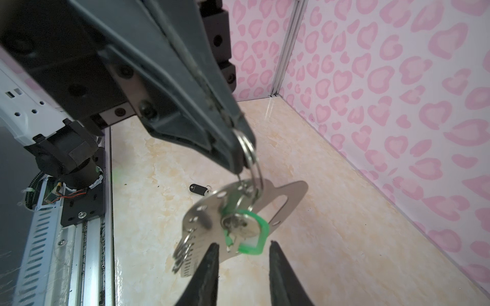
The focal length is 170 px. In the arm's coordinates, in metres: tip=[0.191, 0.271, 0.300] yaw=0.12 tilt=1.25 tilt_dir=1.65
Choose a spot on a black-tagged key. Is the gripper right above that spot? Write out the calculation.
Black-tagged key: pixel (198, 189)
Where the gripper would land: below the image
Offset right in the image ≈ -0.071 m
Offset up in the image ≈ 0.218 m
Image right, in the arm's axes = (cos(yaw), sin(yaw)) = (cos(0.12), sin(0.12)) = (0.993, 0.120)
Image up, in the arm's axes = (-sin(yaw), cos(yaw)) = (-0.120, 0.993)
Move = offset right · image right + offset up · image up = -0.071 · (0.993, 0.120) + 0.218 · (-0.120, 0.993) = (-0.097, 0.208) m
New position = tip + move = (0.191, 0.271) + (-0.097, 0.208) = (0.094, 0.479) m
Length of the move = √((-0.097)² + 0.208²) = 0.230 m
Lined up (within 0.02 m)? 0.230 ≥ 0.02, so no
